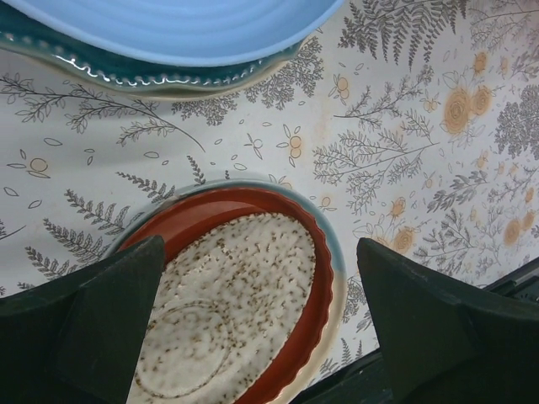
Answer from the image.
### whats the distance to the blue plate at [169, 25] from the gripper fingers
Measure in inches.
3.9 in

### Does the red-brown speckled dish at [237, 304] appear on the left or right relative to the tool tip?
left

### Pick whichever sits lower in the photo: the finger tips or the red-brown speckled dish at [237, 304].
the red-brown speckled dish at [237, 304]

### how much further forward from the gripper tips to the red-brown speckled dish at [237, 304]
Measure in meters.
0.012 m

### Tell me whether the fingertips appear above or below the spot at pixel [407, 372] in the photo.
above

